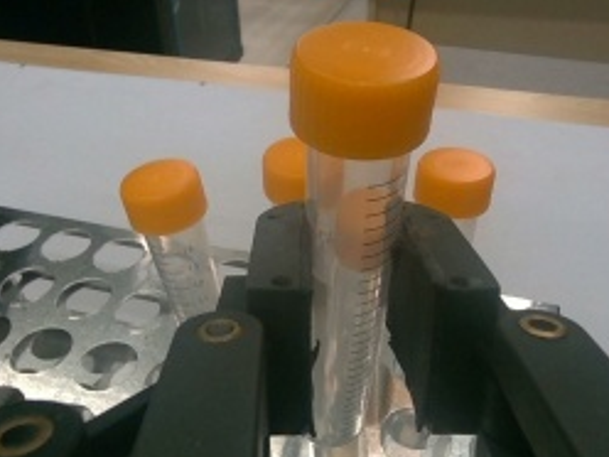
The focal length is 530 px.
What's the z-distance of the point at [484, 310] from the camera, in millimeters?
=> Depth: 77 millimeters.
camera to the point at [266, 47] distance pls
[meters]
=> 2.526 meters or so.
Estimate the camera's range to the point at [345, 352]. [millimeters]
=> 103 millimeters.
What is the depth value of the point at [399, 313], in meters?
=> It's roughly 0.094 meters from the lens.
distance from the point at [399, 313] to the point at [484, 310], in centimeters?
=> Around 2.0 centimeters.
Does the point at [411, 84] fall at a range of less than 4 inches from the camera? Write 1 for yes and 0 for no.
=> 1
